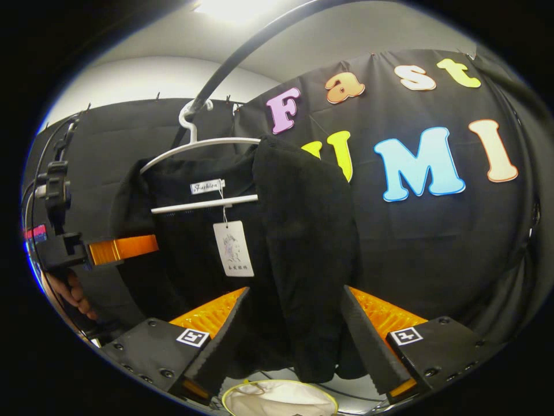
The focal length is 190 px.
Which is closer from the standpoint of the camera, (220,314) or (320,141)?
(220,314)

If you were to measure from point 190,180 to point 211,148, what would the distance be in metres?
1.181

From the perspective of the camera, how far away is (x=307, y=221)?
0.202m

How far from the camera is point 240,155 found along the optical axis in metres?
0.257

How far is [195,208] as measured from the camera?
253 millimetres

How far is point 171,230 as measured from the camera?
25.9cm

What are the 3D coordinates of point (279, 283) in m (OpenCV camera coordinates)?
(0.001, 0.101, 0.203)

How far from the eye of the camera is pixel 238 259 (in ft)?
0.809

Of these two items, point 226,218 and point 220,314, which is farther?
point 226,218

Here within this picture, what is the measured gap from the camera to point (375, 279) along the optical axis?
0.717m

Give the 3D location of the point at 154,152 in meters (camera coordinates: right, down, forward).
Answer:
(-1.050, -0.526, 1.245)

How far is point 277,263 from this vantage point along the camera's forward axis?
201 mm

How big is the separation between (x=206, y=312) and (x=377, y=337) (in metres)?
0.106

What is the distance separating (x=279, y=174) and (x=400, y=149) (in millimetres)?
709

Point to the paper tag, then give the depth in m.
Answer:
(234,248), 0.247 m

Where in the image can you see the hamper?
(277, 398)

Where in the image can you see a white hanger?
(197, 144)

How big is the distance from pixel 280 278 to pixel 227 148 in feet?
4.150

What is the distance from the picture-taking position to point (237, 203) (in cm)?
24.0

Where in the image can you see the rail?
(232,58)

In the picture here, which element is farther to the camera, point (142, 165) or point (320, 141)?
point (320, 141)
